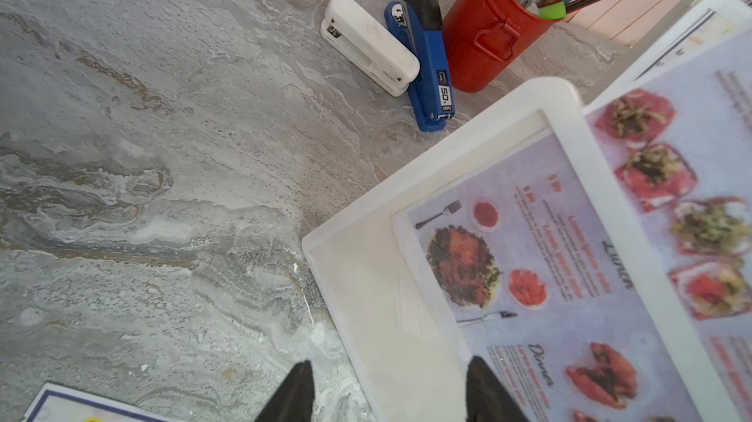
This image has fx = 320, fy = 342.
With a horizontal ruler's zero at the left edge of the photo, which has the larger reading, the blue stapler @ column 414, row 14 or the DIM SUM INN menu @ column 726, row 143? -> the DIM SUM INN menu
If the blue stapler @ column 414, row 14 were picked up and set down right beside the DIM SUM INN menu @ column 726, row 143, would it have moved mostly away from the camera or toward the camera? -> toward the camera
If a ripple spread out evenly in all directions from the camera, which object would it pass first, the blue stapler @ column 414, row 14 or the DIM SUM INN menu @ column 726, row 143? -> the DIM SUM INN menu
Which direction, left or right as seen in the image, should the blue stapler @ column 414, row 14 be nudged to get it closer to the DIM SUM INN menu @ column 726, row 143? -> right
